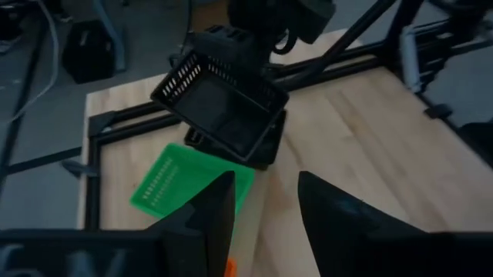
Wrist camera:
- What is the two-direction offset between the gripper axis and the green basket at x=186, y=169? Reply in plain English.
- The alignment correction needed for the green basket at x=186, y=169 in gripper coordinates is 4.7 inches left and 5.4 inches down.
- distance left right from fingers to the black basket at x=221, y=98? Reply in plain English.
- The side-to-side move that centers the gripper on the black basket at x=221, y=98 is 1.9 inches left.
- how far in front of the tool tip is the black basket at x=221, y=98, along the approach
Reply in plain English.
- The forward distance from the fingertips along the tool axis to the black basket at x=221, y=98 is 9.8 inches.
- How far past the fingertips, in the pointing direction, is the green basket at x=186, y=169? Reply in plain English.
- Moving straight along its axis, the tool tip reaches the level of the green basket at x=186, y=169 after 11.5 inches.
